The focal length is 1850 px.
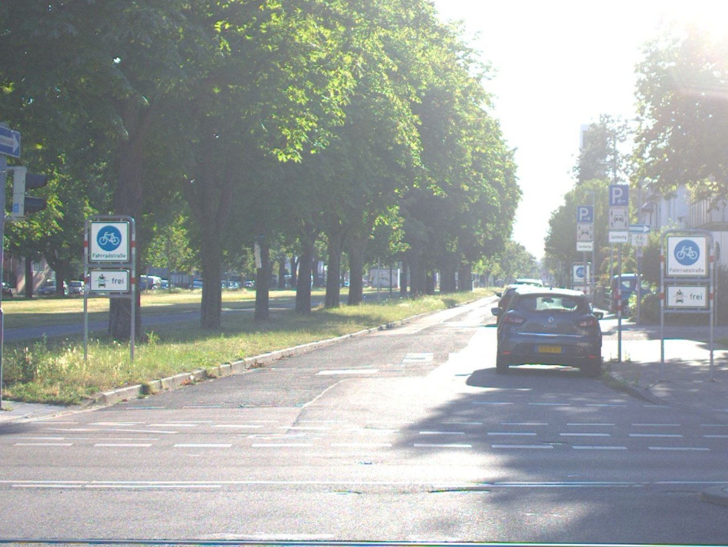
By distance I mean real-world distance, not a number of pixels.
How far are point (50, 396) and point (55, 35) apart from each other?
496 centimetres

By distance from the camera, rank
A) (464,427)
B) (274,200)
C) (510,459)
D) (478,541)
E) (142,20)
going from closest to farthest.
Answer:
(478,541) < (510,459) < (464,427) < (142,20) < (274,200)

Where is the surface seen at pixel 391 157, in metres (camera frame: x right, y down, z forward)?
(0.89, -3.72, 59.73)

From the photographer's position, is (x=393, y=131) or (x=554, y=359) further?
(x=393, y=131)

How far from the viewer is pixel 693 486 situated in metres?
13.4

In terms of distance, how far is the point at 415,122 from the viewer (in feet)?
193

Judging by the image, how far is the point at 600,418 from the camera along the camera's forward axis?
2065cm

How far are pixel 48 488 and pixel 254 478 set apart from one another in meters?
1.61

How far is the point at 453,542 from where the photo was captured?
10231 millimetres

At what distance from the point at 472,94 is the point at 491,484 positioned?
5656 centimetres

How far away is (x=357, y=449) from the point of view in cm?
1633

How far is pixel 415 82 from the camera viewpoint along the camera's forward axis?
6535 centimetres

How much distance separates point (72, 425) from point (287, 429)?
237 cm

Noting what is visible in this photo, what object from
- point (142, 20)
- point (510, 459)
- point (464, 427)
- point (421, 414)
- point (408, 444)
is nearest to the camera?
point (510, 459)

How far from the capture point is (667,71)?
4184cm

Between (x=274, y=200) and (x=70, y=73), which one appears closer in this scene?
(x=70, y=73)

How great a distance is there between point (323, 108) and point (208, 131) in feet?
25.3

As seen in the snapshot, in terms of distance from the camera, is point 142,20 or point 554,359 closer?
point 142,20

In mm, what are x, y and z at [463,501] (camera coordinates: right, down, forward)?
(659, 1498, 12251)

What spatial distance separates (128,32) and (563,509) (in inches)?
583

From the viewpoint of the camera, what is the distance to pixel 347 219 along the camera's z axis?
65.5 m

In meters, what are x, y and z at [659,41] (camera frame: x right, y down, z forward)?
(7.08, -5.50, 44.09)

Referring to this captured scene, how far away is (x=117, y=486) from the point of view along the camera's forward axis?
13277 mm
